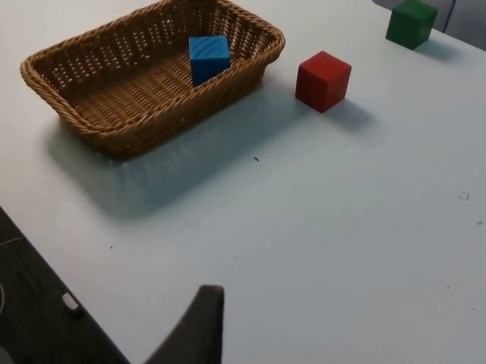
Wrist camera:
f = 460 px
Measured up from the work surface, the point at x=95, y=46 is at 51 mm.
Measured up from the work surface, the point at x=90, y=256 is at 0 mm.
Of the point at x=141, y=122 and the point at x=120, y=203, the point at x=141, y=122 is higher.
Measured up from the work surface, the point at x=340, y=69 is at 50 mm.
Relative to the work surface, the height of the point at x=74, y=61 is 44 mm.
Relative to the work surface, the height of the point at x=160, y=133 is 17 mm.
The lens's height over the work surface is 385 mm.
